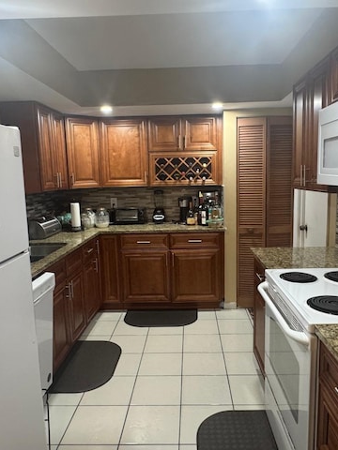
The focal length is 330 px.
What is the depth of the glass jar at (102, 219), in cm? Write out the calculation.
Edge pixels: (102, 207), (102, 228)
True span ≈ 23.5 cm
Span in the image = 228 - 207 = 21 px
Distance = focal length × true span / span in the image = 330 × 23.5 / 21 = 369.3 cm
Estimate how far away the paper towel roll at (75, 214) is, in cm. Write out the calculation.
Edge pixels: (75, 202), (76, 230)
True span ≈ 30.4 cm
Span in the image = √((76 - 75)² + (230 - 202)²) = 28 px
Distance = focal length × true span / span in the image = 330 × 30.4 / 28 = 358.3 cm
